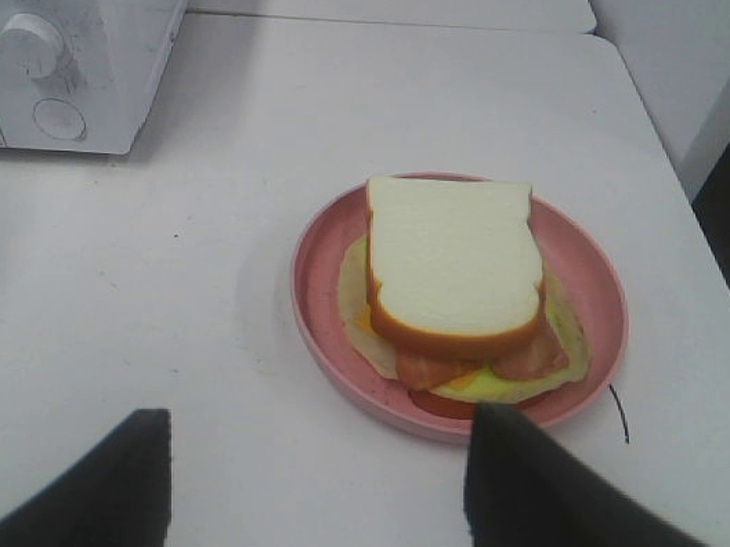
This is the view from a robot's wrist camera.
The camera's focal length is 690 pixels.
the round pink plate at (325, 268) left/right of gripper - Right
